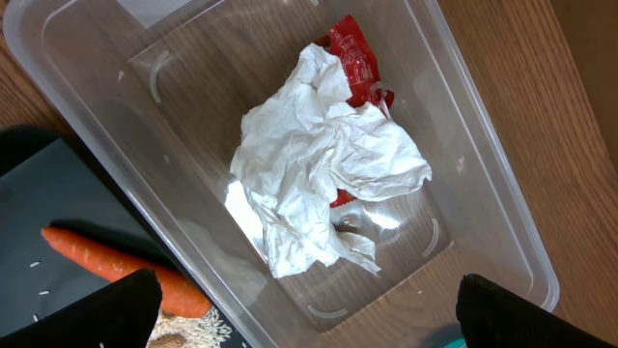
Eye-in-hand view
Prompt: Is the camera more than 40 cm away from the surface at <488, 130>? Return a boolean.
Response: false

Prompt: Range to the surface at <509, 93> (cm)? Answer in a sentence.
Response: Measured from the camera, the surface at <509, 93> is 29.4 cm away.

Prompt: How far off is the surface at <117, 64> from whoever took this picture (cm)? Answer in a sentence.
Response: Looking through the camera, the surface at <117, 64> is about 22.7 cm away.

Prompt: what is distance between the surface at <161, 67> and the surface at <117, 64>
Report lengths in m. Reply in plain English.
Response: Straight-line distance, the surface at <161, 67> to the surface at <117, 64>: 0.030 m.

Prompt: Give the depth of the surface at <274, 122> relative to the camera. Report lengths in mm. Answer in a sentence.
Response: Seen from the camera, the surface at <274, 122> lies at a depth of 211 mm.

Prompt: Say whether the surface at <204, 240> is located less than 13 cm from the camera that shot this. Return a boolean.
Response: false

